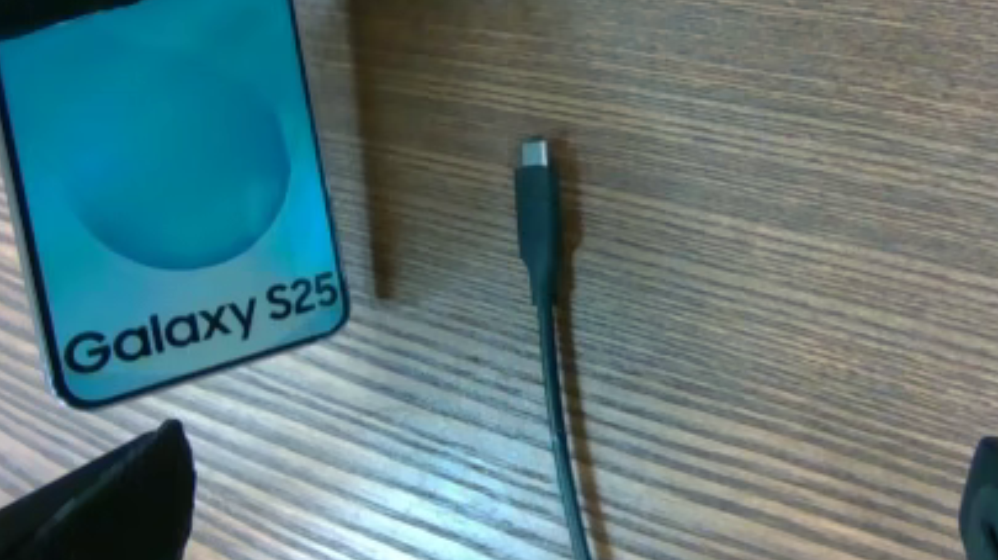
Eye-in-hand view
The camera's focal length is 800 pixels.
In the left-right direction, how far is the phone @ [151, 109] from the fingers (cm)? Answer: 9.7 left
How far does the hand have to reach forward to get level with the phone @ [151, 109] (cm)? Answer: 9.8
